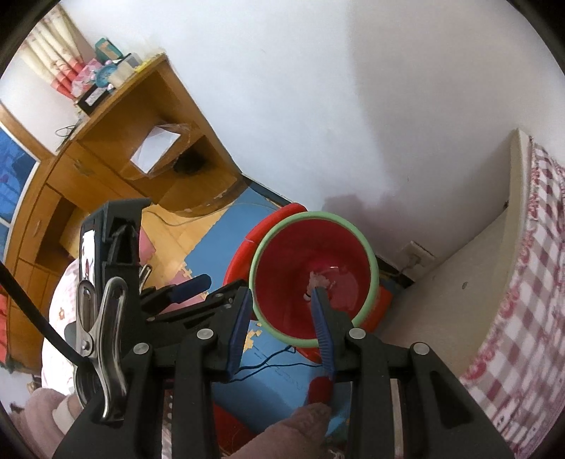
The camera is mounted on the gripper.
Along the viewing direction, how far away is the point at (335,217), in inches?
15.4 in, roughly.
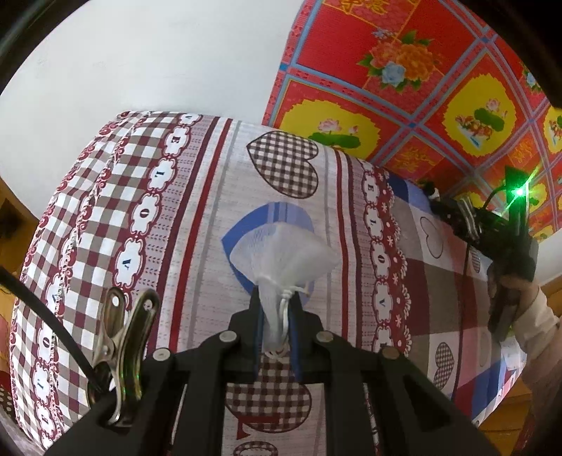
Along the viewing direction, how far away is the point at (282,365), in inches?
4.8 in, roughly.
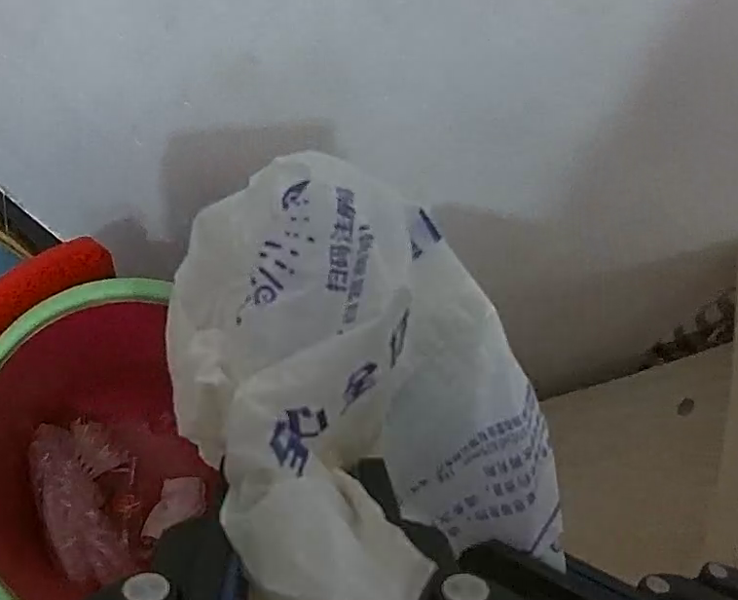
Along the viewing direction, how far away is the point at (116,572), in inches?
16.7 in, roughly.
